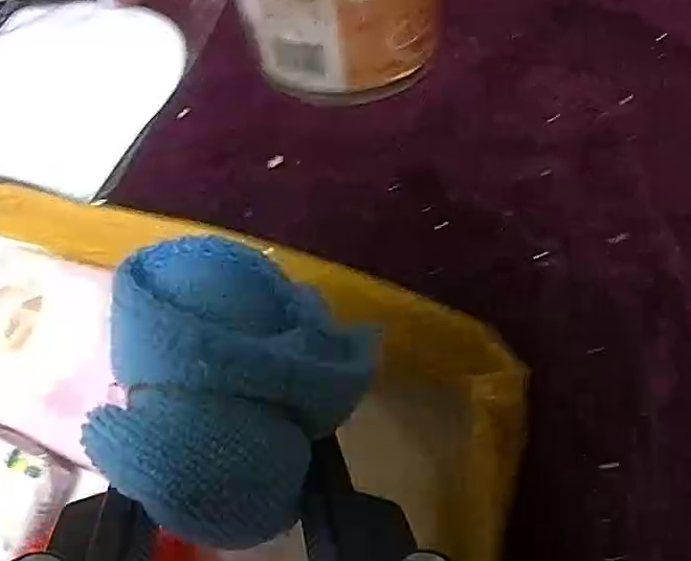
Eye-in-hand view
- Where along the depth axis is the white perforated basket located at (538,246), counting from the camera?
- The camera can't see the white perforated basket from here.
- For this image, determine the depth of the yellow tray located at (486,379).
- approximately 14.2 cm
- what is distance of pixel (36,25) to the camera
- approximately 27.5 cm
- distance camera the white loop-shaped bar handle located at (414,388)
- I don't see a white loop-shaped bar handle.
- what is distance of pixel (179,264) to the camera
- approximately 10.3 cm
